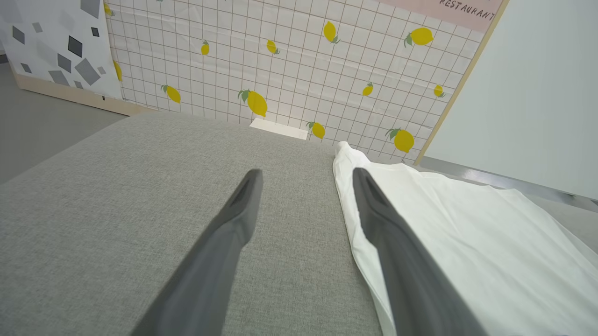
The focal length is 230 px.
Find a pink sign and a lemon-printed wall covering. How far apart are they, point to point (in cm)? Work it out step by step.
Pink sign: at (468, 13), depth: about 63.2 cm
Lemon-printed wall covering: at (343, 69), depth: about 75.8 cm
Gap across the image: about 35.7 cm
Depth gap = 75.8 - 63.2 = 12.6 cm
Total distance = sqrt(gap across the image^2 + depth gap^2) = sqrt(35.7^2 + 12.6^2) = 37.9 cm
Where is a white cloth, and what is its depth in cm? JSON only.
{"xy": [517, 265], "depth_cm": 23.7}
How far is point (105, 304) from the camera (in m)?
0.15
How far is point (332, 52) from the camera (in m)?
0.74
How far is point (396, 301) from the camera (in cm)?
6.6
